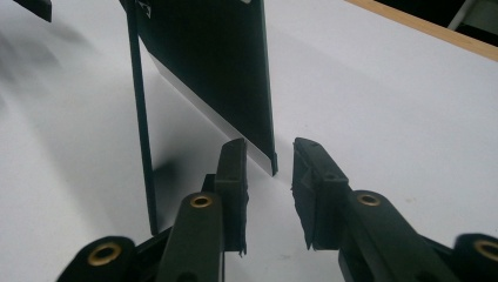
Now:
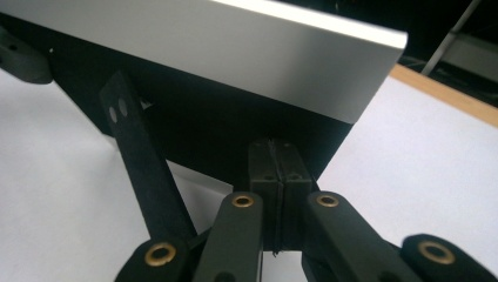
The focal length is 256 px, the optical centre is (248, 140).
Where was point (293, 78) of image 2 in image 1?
out of view
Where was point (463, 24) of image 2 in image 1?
out of view
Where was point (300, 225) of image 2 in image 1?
on the gripper
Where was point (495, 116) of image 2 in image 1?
[495, 53]
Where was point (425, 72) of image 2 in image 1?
hidden
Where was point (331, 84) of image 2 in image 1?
out of view
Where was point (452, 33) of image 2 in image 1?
out of view
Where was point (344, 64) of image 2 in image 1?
out of view
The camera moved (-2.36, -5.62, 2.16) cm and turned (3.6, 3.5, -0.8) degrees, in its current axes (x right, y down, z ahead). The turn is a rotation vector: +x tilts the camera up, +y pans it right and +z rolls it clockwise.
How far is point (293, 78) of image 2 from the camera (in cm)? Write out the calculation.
In image 1: out of view, so can't triangulate
Depth ≈ 7.5 cm
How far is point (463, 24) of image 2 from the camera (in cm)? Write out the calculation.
In image 1: out of view, so can't triangulate
Depth ≈ 117.7 cm
